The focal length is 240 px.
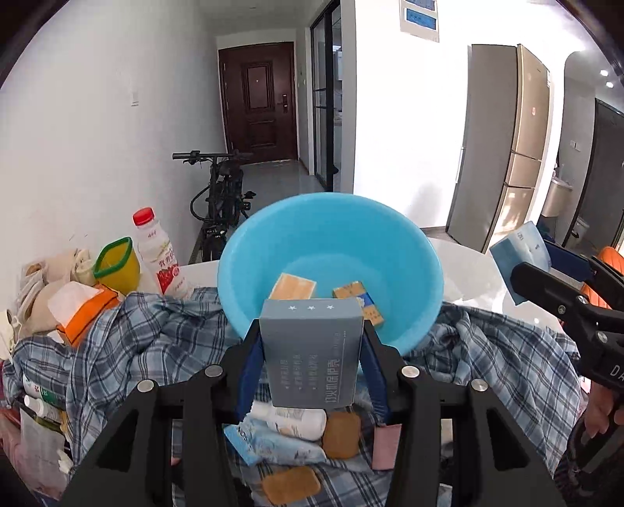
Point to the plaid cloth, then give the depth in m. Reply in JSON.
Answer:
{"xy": [156, 332], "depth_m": 0.292}

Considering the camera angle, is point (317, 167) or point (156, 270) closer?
point (156, 270)

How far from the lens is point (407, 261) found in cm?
36.1

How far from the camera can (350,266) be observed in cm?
44.7

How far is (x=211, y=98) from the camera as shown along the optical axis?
246.5 centimetres

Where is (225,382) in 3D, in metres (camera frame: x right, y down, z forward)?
(-0.030, 0.042, 0.073)

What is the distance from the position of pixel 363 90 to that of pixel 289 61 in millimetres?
2840

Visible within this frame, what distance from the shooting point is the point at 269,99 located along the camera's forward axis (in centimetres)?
324.4

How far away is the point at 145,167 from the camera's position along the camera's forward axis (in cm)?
101.6

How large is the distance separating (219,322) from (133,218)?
0.787 ft

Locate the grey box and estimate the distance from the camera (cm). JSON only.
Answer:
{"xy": [310, 351], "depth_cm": 10.6}

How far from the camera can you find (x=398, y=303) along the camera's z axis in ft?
1.19

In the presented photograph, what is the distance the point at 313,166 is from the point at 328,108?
1190 millimetres

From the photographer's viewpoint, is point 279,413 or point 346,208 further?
point 346,208

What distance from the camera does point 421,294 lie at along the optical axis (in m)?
0.30

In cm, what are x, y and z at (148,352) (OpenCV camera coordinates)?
(-22.1, 12.0, 25.3)

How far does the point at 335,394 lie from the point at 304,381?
2.0 cm

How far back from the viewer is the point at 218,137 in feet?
9.85

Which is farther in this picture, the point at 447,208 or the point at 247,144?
the point at 247,144
